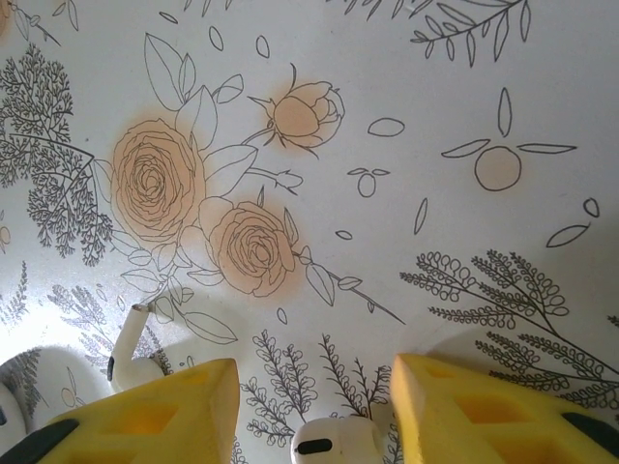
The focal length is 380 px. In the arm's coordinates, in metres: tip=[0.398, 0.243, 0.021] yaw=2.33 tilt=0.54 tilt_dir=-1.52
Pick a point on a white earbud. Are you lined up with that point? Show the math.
White earbud: pixel (337, 443)
Going straight down, the gripper lands at: (329, 361)
Error right in the image ≈ 0.006 m
Error up in the image ≈ -0.017 m
Image right, in the arm's axes = (cos(yaw), sin(yaw)) = (cos(2.33), sin(2.33)) = (-0.688, 0.725)
Image up, in the arm's axes = (-sin(yaw), cos(yaw)) = (-0.725, -0.688)
Move = error right · image right + error up · image up = 0.006 · (-0.688, 0.725) + (-0.017) · (-0.725, -0.688) = (0.008, 0.016) m
Goal = tip + move = (0.398, 0.243) + (0.008, 0.016) = (0.406, 0.259) m
Length of the move = √(0.008² + 0.016²) = 0.018 m
Lined up (within 0.02 m)? 0.018 < 0.02, so yes
